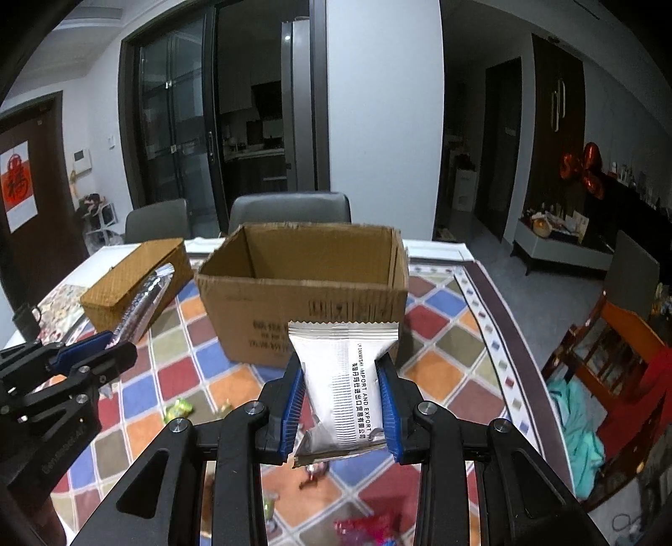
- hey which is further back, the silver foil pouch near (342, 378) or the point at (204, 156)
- the point at (204, 156)
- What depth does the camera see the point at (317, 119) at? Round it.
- 113 centimetres
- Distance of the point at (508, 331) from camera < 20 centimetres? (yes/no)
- no
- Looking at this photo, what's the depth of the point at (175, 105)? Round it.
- 115 centimetres
